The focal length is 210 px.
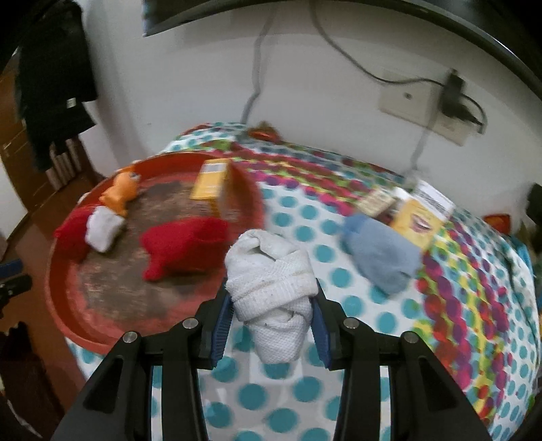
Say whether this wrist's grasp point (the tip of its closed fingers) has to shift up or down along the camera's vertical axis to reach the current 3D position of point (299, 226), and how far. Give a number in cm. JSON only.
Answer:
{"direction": "up", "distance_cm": 4.2}

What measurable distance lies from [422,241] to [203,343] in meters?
0.231

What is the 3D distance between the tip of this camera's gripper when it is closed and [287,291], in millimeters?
38

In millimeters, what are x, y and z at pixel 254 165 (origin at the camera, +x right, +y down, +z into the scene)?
(-27, -114, 353)

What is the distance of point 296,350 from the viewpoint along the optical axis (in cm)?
9.8

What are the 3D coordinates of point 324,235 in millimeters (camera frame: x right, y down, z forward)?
(65, 6, 245)

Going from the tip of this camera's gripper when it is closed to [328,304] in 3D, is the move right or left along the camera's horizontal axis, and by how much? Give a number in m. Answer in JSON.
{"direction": "right", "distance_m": 0.026}

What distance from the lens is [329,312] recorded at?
85mm

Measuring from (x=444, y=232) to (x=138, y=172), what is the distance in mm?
533

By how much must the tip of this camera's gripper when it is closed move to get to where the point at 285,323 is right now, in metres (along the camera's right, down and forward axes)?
(0.006, 0.008, -0.035)

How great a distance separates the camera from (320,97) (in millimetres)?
325

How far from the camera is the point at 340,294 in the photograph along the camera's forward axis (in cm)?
19.3

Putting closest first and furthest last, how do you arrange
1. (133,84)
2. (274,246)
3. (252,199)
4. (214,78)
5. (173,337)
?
(173,337), (274,246), (252,199), (214,78), (133,84)

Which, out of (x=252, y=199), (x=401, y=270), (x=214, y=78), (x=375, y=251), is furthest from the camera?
(x=214, y=78)

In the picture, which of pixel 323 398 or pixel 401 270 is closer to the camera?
pixel 323 398

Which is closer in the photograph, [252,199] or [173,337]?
[173,337]

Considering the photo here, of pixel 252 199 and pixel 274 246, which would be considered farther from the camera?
pixel 252 199

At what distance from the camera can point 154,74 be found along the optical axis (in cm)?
44.1

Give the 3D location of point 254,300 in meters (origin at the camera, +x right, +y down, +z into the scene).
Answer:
(-0.007, 0.033, 0.093)

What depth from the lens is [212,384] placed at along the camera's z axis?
134 millimetres

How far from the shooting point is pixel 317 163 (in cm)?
35.8

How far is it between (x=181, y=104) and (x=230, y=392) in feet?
2.150

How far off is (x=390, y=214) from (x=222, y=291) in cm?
25.2

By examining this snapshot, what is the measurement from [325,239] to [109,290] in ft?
0.875

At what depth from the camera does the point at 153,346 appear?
0.065 m

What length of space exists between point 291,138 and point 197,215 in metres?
0.274

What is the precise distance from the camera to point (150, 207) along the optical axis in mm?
281
